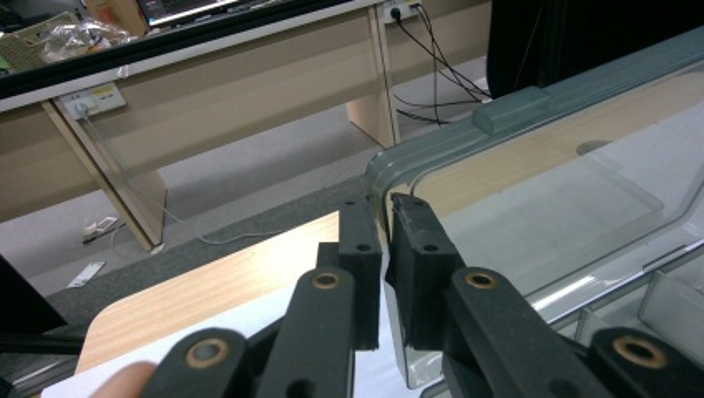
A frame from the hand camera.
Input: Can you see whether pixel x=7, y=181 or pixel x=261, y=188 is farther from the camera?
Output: pixel x=261, y=188
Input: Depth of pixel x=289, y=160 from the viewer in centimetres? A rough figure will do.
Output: about 202 centimeters
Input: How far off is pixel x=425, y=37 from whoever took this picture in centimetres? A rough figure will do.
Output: about 161 centimeters
